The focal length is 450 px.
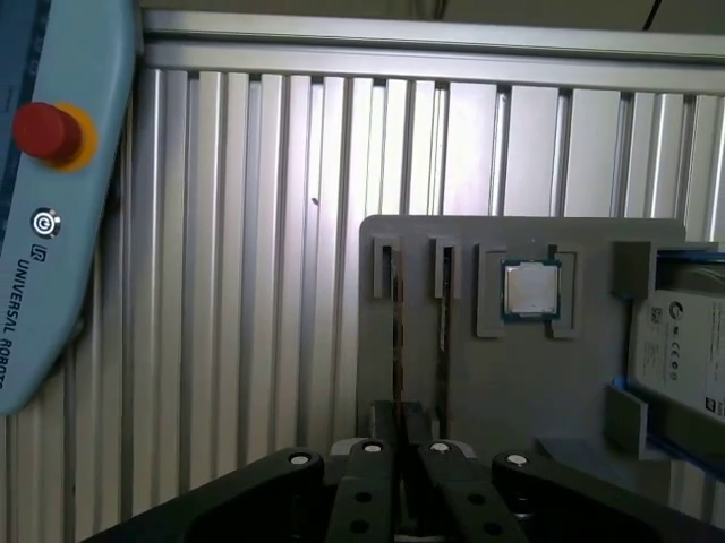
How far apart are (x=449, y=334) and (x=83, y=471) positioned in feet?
0.862

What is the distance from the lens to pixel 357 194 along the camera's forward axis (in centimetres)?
28.6

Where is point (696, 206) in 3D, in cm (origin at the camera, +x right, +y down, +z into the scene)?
(21.3, -4.5, 28.4)

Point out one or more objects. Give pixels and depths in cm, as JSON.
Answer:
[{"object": "processor chip", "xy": [531, 291], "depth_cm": 27.0}, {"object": "grey tray", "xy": [488, 384], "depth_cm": 28.6}, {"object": "hard drive", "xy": [684, 350], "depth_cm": 23.1}]

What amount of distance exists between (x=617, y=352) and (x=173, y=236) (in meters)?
0.294

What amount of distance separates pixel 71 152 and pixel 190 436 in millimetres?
188

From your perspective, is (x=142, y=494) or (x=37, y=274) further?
(x=142, y=494)

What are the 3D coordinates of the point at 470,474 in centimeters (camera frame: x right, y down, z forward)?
(2.4, 4.4, 9.8)

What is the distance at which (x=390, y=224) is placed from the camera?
0.279 meters

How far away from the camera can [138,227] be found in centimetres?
28.9

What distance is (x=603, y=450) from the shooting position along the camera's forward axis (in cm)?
28.8

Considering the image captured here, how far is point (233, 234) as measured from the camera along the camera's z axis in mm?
288

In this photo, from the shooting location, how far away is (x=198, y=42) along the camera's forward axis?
0.926ft

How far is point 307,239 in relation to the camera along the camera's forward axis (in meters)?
0.289

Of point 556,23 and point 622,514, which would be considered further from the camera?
point 556,23

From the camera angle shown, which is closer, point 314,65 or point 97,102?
point 97,102

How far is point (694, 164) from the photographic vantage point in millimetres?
282

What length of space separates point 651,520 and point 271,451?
256 millimetres
